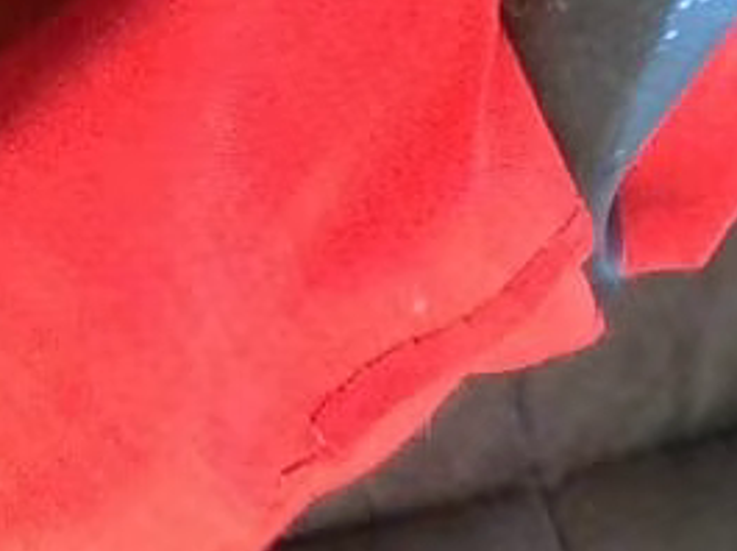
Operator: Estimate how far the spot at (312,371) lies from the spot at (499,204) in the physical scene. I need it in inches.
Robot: around 0.6 inches
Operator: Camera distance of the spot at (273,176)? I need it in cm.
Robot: around 6.1 centimeters
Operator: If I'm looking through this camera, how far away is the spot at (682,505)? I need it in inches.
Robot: around 24.7 inches
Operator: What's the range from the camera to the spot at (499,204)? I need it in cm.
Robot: around 6.8 centimeters
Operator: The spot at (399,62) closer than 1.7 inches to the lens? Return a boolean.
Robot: false
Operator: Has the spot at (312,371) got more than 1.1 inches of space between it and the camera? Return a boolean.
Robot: true
